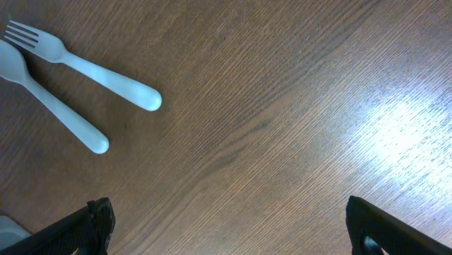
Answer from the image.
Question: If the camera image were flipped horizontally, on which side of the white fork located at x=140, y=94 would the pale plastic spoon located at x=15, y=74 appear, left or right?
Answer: Right

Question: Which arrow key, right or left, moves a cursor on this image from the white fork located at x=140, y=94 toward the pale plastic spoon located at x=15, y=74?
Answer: Left

